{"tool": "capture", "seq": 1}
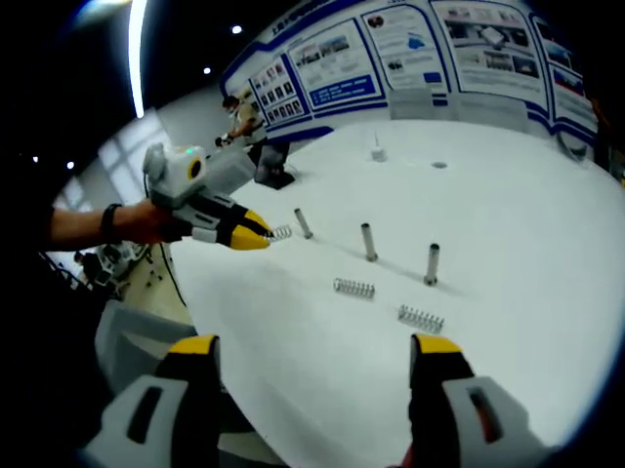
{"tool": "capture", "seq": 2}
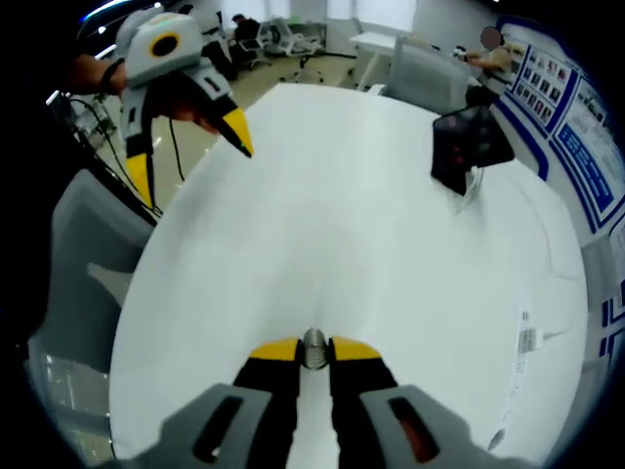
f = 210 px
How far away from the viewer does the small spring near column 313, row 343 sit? 107 millimetres.
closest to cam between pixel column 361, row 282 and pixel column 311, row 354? Pixel column 311, row 354.
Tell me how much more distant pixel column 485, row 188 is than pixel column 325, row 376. 116 millimetres.
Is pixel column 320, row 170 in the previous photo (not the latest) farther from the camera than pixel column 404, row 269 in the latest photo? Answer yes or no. Yes.
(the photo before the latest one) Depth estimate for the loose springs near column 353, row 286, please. 254 millimetres.
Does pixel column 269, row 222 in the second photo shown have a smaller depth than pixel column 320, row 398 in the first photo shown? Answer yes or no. No.
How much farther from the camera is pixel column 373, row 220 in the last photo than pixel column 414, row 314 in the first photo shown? 49 millimetres.
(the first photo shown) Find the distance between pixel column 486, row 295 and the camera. 170 millimetres.
